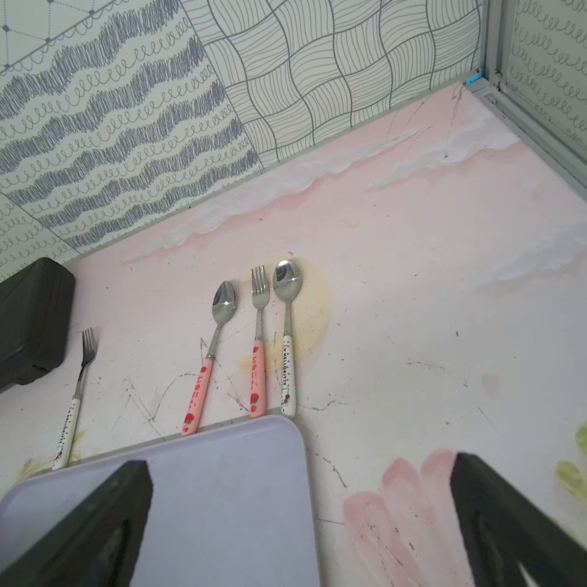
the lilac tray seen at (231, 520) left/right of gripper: Left.
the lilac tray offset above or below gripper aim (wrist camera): 8.4 inches down.
